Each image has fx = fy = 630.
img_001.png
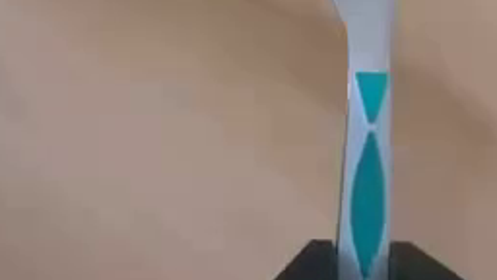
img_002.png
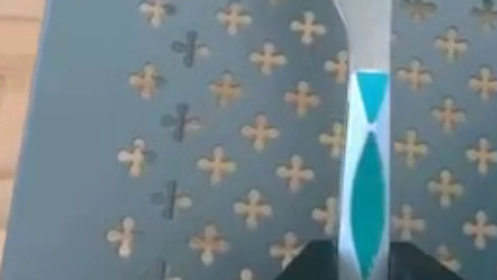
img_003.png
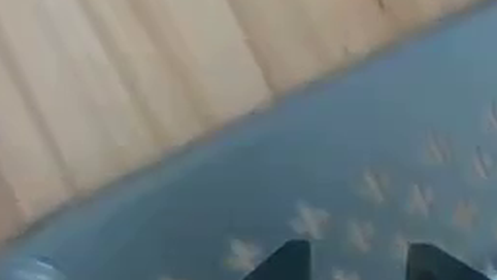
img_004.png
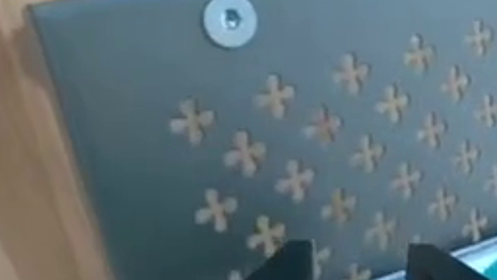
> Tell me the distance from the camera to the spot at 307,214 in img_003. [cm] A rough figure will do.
13 cm
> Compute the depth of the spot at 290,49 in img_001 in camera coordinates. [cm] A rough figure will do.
19 cm
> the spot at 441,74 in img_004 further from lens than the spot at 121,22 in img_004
yes
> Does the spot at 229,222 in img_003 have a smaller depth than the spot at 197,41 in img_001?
yes
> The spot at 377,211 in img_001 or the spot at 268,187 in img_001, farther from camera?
the spot at 268,187 in img_001
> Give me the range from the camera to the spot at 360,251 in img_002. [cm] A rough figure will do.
10 cm
